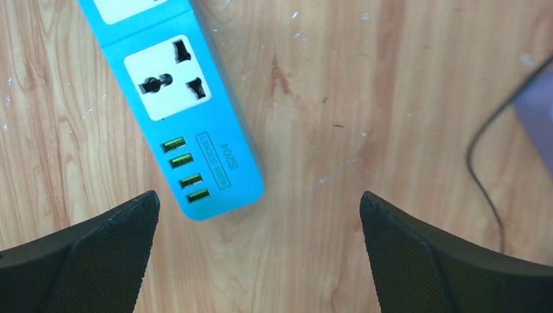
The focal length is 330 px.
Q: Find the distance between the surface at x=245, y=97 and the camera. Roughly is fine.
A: 20 cm.
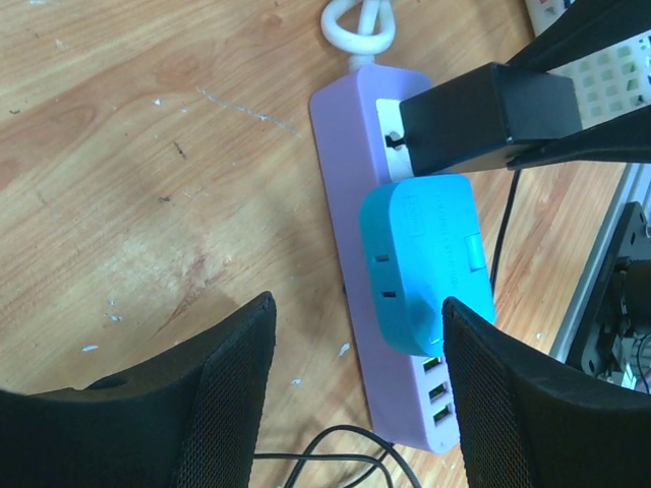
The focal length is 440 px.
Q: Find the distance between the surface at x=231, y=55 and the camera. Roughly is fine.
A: 17 cm.
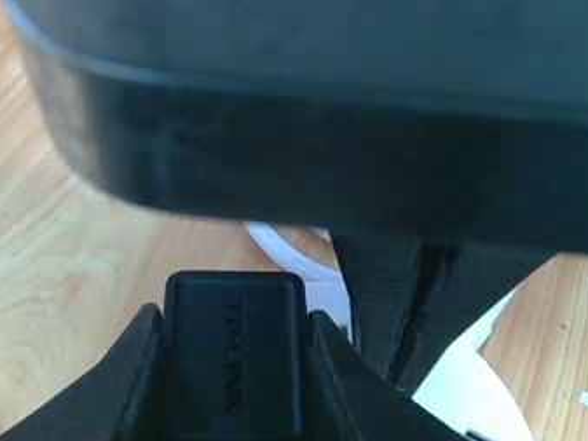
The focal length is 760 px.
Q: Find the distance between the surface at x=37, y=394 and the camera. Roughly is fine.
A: 20 cm.
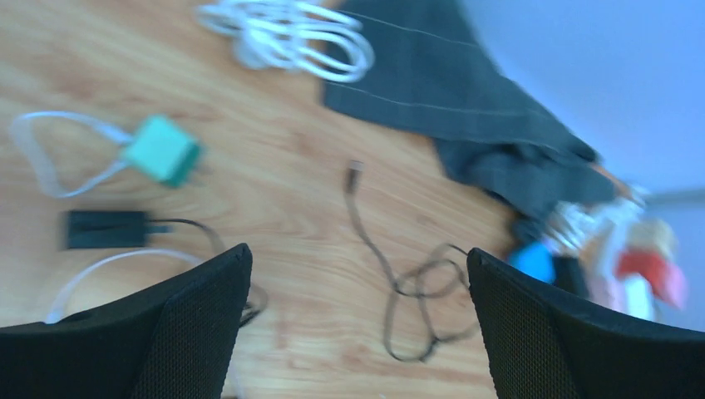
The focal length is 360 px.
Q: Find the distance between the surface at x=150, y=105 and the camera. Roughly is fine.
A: 29 cm.
